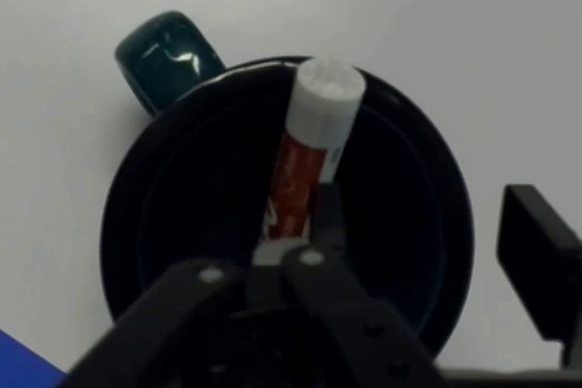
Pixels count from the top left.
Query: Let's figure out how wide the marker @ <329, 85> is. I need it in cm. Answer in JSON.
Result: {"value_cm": 1.7}
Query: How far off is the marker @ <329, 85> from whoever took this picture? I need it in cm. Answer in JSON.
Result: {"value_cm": 17.0}
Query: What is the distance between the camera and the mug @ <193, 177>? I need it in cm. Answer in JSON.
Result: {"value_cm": 18.5}
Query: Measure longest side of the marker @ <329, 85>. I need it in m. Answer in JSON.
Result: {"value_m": 0.052}
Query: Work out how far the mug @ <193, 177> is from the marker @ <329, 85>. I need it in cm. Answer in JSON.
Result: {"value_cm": 4.7}
